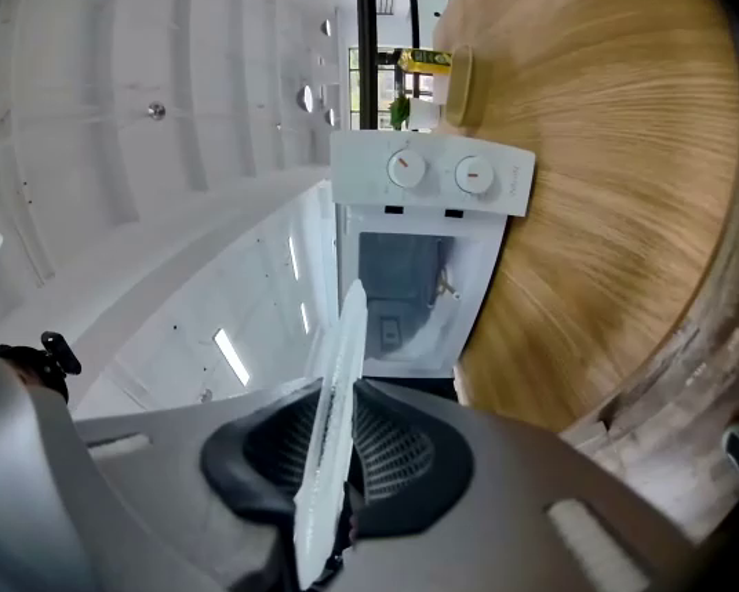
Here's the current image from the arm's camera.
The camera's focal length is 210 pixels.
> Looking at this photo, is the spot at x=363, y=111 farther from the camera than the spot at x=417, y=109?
yes
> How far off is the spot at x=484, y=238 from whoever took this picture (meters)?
~0.274 m
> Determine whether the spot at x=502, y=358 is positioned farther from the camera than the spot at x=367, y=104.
no
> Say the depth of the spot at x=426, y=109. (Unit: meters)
~0.502 m
